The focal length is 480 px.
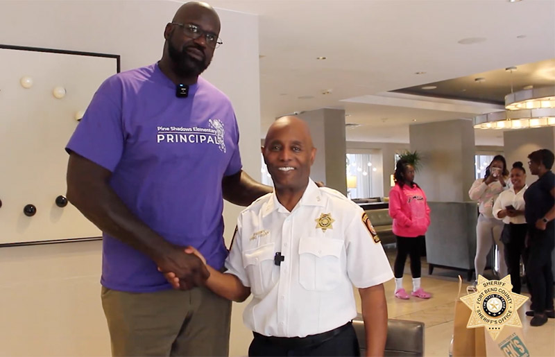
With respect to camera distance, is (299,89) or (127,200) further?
(299,89)

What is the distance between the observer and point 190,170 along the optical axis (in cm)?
131

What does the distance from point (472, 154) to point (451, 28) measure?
648 centimetres

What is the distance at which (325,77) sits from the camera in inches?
216

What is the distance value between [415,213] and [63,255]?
3.71 metres

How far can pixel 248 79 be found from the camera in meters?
3.13

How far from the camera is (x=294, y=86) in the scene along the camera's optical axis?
6031 mm

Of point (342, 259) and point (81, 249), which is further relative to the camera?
point (81, 249)

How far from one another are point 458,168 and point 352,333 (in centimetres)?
875

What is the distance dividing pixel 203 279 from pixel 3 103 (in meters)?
1.67

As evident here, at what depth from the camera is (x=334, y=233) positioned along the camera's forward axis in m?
1.37

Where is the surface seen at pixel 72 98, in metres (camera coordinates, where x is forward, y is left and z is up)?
(2.49, 1.06, 0.42)

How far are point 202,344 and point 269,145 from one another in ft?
1.99

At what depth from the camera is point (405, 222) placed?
5145mm

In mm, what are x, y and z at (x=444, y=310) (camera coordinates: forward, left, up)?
(4777, -1657, -1316)

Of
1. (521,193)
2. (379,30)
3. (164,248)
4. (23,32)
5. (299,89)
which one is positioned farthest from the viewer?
(299,89)

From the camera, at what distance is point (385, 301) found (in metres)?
1.42

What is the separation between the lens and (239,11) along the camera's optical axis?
313 cm

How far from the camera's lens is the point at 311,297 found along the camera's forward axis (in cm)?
132

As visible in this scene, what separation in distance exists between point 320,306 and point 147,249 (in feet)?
1.62

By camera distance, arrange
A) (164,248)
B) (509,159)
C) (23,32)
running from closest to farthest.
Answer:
(164,248)
(23,32)
(509,159)

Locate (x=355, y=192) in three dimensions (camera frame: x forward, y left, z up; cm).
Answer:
(1723, -280, -50)

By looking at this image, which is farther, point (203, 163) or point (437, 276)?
point (437, 276)
